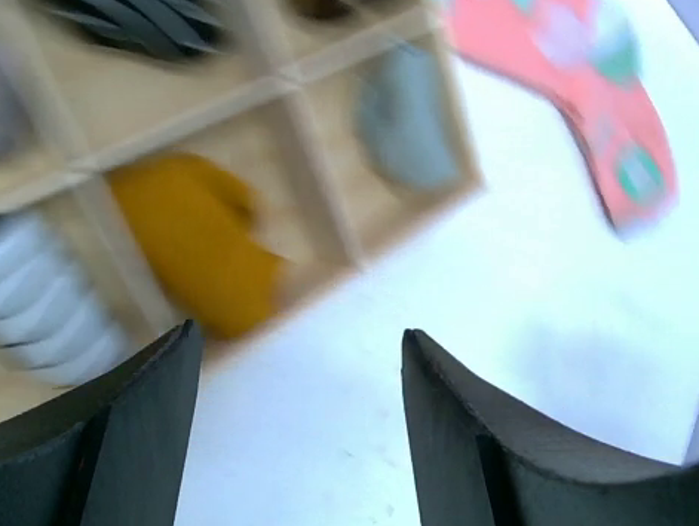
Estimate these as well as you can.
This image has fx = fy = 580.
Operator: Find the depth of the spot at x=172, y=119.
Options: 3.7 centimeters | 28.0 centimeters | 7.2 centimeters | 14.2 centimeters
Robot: 28.0 centimeters
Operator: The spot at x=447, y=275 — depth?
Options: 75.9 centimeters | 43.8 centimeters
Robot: 43.8 centimeters
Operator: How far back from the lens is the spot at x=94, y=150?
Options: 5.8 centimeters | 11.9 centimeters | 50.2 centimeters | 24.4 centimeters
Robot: 24.4 centimeters
